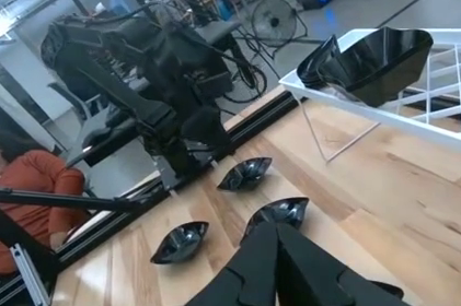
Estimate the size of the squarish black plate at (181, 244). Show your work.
True size ≈ 8.3 cm
Opposite edges: (164, 264), (199, 222)
Apparent size = √((199 - 164)² + (264 - 222)²) = 55 px
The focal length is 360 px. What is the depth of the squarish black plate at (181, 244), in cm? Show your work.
Depth = focal length × true size / apparent size = 360 × 8.3 / 55 = 54.3 cm
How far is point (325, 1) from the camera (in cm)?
440.8
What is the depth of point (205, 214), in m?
0.605
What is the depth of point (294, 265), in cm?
8.0
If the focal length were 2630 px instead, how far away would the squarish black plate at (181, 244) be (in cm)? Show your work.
Depth = focal length × true size / apparent size = 2630 × 8.3 / 55 = 396.9 cm
